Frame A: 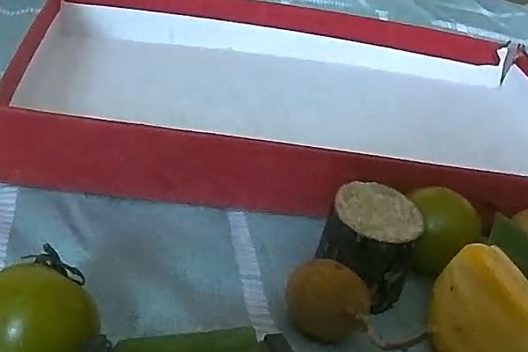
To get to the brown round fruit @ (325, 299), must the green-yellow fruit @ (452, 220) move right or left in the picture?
Left

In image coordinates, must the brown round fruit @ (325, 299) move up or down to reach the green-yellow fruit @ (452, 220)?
Up

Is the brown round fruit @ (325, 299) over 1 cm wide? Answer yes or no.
Yes

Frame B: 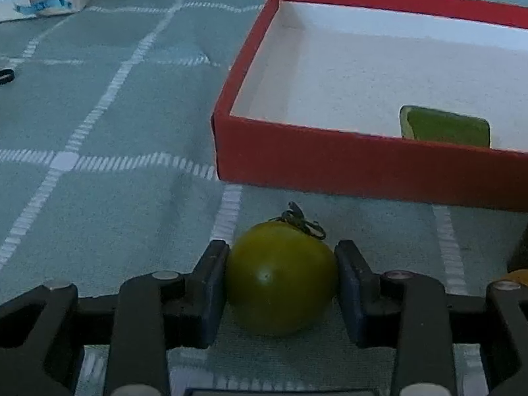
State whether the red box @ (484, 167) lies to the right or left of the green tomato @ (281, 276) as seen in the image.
Right

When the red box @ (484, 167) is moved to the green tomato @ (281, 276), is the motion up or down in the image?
Down

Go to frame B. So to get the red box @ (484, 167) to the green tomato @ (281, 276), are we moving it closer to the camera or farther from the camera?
Closer

